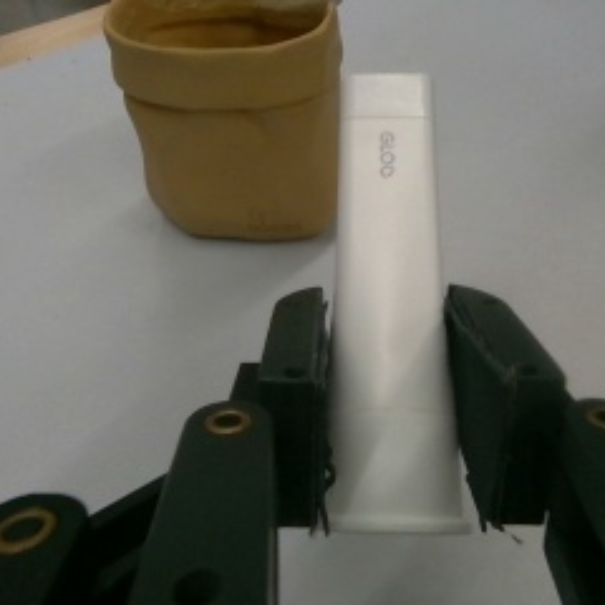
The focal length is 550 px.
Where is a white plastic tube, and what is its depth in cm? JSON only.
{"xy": [397, 492], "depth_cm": 8.2}
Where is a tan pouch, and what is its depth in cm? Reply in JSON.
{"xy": [225, 66], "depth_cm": 16.3}
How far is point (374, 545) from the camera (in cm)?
14.3
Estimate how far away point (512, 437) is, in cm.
6.6
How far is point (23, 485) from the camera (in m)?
0.15
